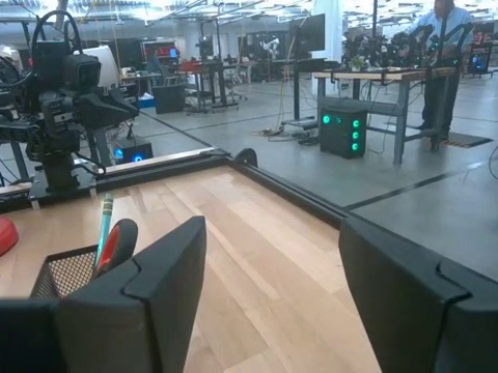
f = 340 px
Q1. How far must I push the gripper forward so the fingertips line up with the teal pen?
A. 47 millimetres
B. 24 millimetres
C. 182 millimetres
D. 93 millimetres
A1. C. 182 millimetres

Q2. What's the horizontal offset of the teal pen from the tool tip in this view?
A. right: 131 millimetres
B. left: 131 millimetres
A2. B. left: 131 millimetres

